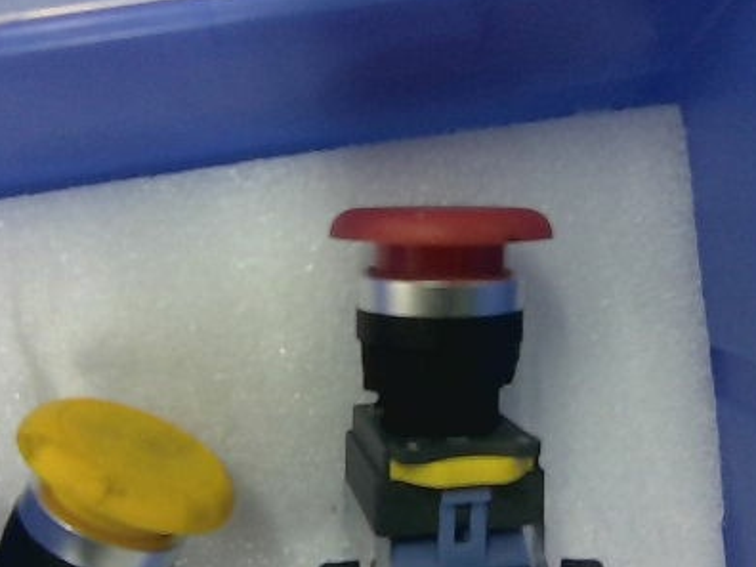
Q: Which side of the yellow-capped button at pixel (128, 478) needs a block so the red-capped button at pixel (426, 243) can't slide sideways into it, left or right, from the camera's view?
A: Right.
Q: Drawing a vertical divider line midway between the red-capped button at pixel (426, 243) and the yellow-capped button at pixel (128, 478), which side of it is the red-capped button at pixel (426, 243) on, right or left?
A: Right.
